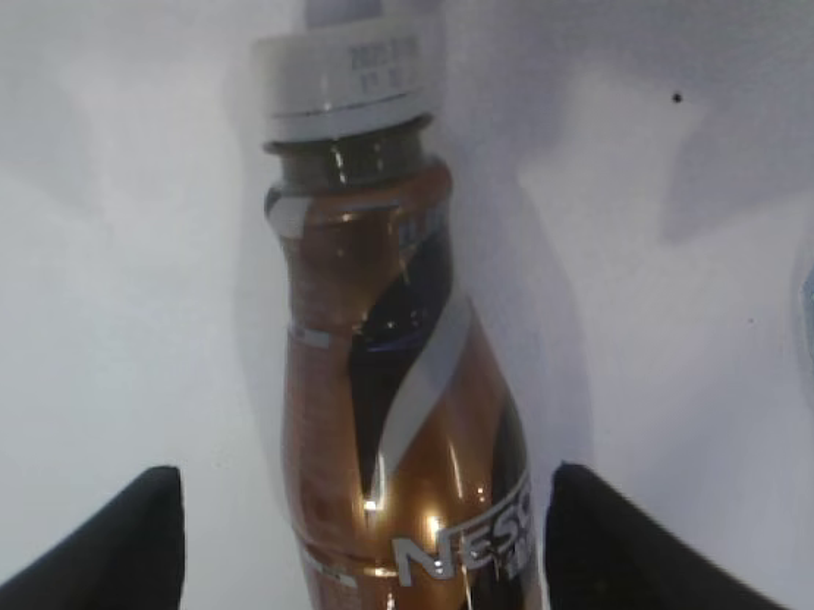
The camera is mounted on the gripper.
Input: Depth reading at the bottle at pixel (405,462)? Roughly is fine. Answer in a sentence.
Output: The distance from the camera to the bottle at pixel (405,462) is 142 millimetres.
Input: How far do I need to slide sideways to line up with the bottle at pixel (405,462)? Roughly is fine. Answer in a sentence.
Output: The lateral shift required before the jaws line up with the bottle at pixel (405,462) is 8 millimetres right.
